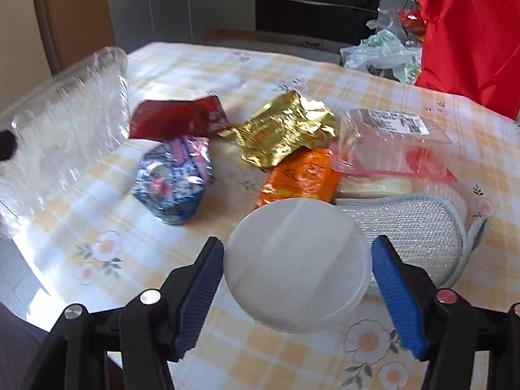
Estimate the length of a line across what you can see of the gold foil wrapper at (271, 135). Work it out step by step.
Real span: about 12.4 cm
Opposite edges: (241, 153), (325, 105)
Apparent span = sqrt((325 - 241)^2 + (153 - 105)^2) = 97 px
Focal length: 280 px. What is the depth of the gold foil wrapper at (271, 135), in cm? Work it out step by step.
Distance = focal length * real span / apparent span = 280 * 12.4 / 97 = 35.8 cm
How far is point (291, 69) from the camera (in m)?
0.529
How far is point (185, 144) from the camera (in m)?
0.316
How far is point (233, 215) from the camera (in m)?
0.277
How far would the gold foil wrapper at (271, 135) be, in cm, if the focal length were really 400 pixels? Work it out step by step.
Distance = focal length * real span / apparent span = 400 * 12.4 / 97 = 51.1 cm
